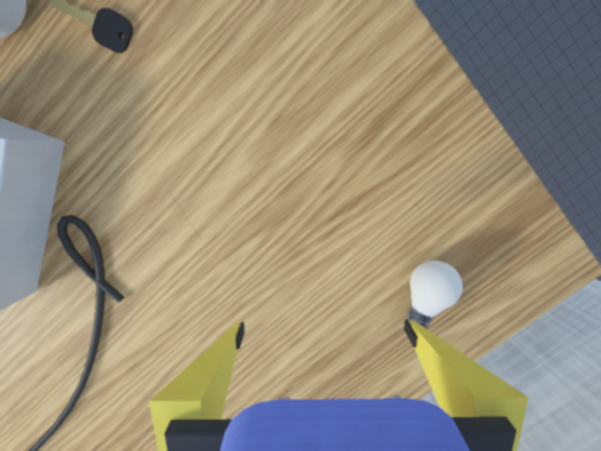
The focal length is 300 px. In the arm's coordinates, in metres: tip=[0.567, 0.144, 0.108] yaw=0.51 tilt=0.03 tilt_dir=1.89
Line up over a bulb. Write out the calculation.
Bulb: pixel (433, 290)
Where the gripper would land: (317, 274)
Offset right in the picture ~ 0.076 m
Offset up in the picture ~ 0.000 m
Picture right, in the arm's axes = (cos(yaw), sin(yaw)) = (cos(0.51), sin(0.51)) = (0.873, 0.488)
Picture up, in the arm's axes = (-sin(yaw), cos(yaw)) = (-0.488, 0.873)
Move = offset right * picture right + offset up * picture up = 0.076 * (0.873, 0.488) + 0.000 * (-0.488, 0.873) = (0.066, 0.037) m
Goal = tip + move = (0.567, 0.144) + (0.066, 0.037) = (0.633, 0.181) m
Distance to move = sqrt(0.066**2 + 0.037**2) = 0.076 m
Lined up before moving (within 0.02 m)? 0.076 >= 0.02, so no
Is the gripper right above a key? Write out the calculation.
Key: pixel (102, 25)
Where the gripper would land: (317, 274)
Offset right in the picture ~ -0.134 m
Offset up in the picture ~ 0.172 m
Picture right, in the arm's axes = (cos(yaw), sin(yaw)) = (cos(0.51), sin(0.51)) = (0.873, 0.488)
Picture up, in the arm's axes = (-sin(yaw), cos(yaw)) = (-0.488, 0.873)
Move = offset right * picture right + offset up * picture up = -0.134 * (0.873, 0.488) + 0.172 * (-0.488, 0.873) = (-0.201, 0.085) m
Goal = tip + move = (0.567, 0.144) + (-0.201, 0.085) = (0.366, 0.229) m
Distance to move = sqrt((-0.201)**2 + 0.085**2) = 0.218 m
Lined up (within 0.02 m)? 0.218 >= 0.02, so no
